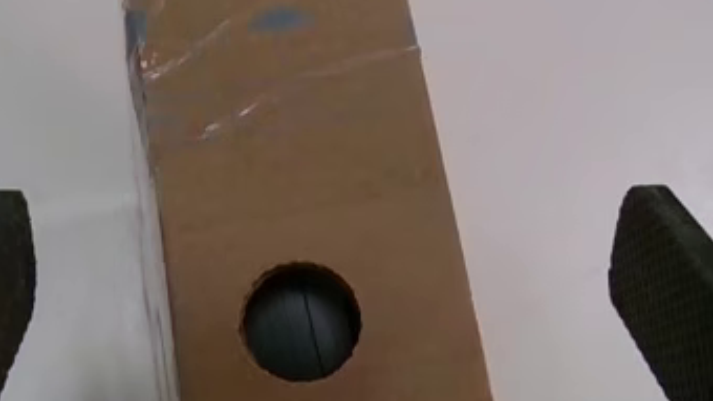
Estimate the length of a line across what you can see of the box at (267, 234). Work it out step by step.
True size ≈ 4.8 cm
Endpoints: (163, 246), (451, 214)
Size in the image = √((451 - 163)² + (246 - 214)²) = 290 px
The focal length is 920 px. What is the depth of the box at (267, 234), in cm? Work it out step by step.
Depth = focal length · true size / size in the image = 920 · 4.8 / 290 = 15.2 cm
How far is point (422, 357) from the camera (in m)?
0.145
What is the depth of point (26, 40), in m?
0.397
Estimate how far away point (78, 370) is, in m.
0.361
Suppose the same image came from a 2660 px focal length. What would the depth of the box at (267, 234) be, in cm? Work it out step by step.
Depth = focal length · true size / size in the image = 2660 · 4.8 / 290 = 44.0 cm
